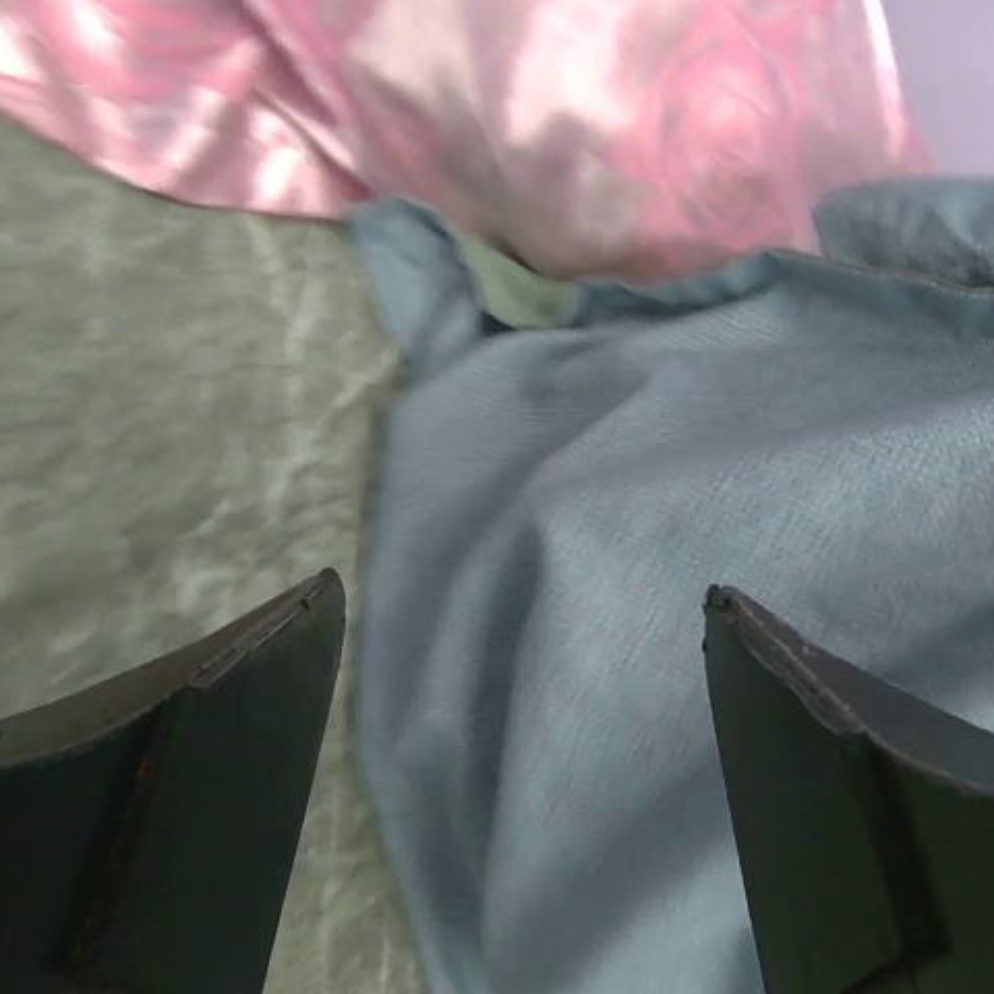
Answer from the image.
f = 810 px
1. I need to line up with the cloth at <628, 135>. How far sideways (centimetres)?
3.4 centimetres right
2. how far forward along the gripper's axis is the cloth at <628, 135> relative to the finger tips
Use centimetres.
approx. 25.3 centimetres
